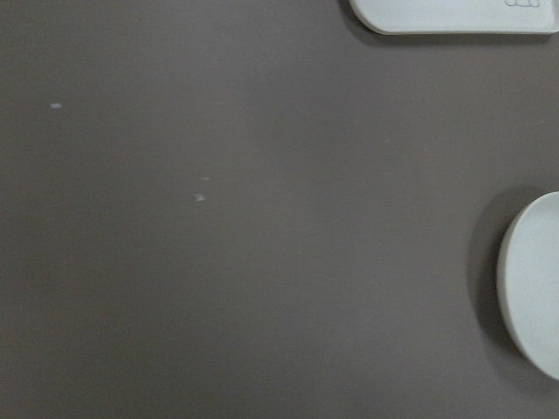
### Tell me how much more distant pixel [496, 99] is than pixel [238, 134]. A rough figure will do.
11 cm

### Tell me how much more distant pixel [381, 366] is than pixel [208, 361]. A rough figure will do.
6 cm

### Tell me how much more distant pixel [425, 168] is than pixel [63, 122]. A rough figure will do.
11 cm

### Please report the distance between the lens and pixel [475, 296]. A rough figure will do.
38 cm

